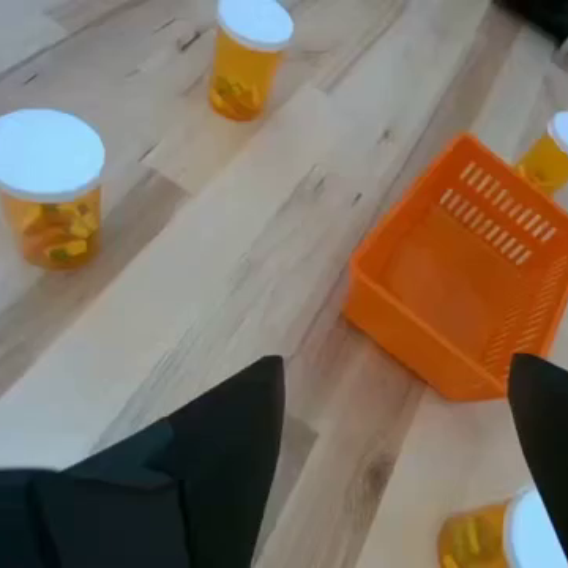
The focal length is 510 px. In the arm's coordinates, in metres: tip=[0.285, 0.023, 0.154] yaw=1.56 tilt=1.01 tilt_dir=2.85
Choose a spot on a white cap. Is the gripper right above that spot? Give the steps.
White cap: pixel (41, 147)
Where the gripper would land: (239, 515)
Offset right in the image ≈ -0.112 m
Offset up in the image ≈ 0.120 m
Image right, in the arm's axes = (cos(yaw), sin(yaw)) = (cos(1.56), sin(1.56)) = (0.011, 1.000)
Image up, in the arm's axes = (-sin(yaw), cos(yaw)) = (-1.000, 0.011)
Move = offset right × image right + offset up × image up = -0.112 × (0.011, 1.000) + 0.120 × (-1.000, 0.011) = (-0.121, -0.111) m
New position = tip + move = (0.285, 0.023) + (-0.121, -0.111) = (0.164, -0.088) m
Distance to move = √((-0.121)² + (-0.111)²) = 0.164 m
Lined up (within 0.02 m)? 0.164 ≥ 0.02, so no
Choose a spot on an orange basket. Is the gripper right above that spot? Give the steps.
Orange basket: pixel (469, 259)
Where the gripper would land: (239, 515)
Offset right in the image ≈ 0.139 m
Offset up in the image ≈ 0.176 m
Image right, in the arm's axes = (cos(yaw), sin(yaw)) = (cos(1.56), sin(1.56)) = (0.011, 1.000)
Image up, in the arm's axes = (-sin(yaw), cos(yaw)) = (-1.000, 0.011)
Move = offset right × image right + offset up × image up = 0.139 × (0.011, 1.000) + 0.176 × (-1.000, 0.011) = (-0.174, 0.141) m
New position = tip + move = (0.285, 0.023) + (-0.174, 0.141) = (0.111, 0.164) m
Distance to move = √((-0.174)² + 0.141²) = 0.224 m
Lined up (within 0.02 m)? 0.224 ≥ 0.02, so no
